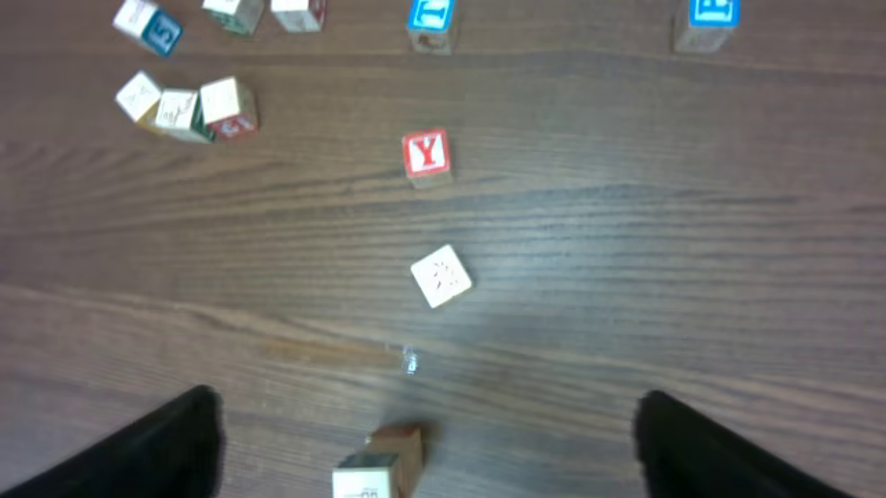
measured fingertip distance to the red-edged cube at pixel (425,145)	23.3 cm
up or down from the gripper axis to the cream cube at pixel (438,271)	down
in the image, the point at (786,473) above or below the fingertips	below
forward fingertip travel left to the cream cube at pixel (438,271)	18.6 cm
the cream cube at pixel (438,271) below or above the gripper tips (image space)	above
